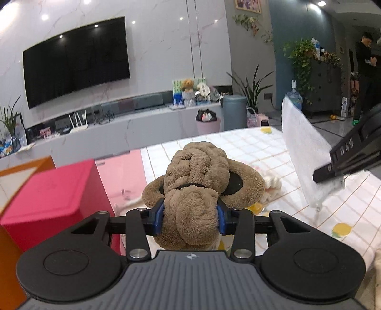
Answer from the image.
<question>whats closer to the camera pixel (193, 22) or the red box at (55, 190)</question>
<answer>red box at (55, 190)</answer>
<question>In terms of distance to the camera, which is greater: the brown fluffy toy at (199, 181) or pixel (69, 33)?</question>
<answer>pixel (69, 33)</answer>
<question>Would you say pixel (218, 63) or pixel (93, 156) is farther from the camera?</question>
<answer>pixel (218, 63)</answer>
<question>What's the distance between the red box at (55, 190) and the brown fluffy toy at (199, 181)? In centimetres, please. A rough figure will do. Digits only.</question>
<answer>16</answer>
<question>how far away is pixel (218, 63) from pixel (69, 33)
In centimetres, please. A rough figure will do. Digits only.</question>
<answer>170</answer>
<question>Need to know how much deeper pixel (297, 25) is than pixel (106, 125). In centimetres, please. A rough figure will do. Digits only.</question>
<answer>40</answer>
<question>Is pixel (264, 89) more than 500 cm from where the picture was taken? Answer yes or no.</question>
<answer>No</answer>
